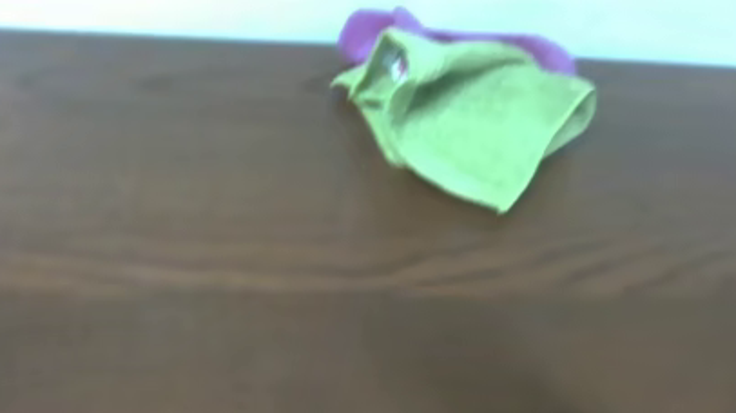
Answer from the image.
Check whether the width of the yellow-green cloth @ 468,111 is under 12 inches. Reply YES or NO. YES
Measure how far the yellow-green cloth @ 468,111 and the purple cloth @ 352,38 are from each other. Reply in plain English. Somewhere around 6.5 inches.
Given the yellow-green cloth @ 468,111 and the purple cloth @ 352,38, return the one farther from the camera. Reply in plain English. The purple cloth is more distant.
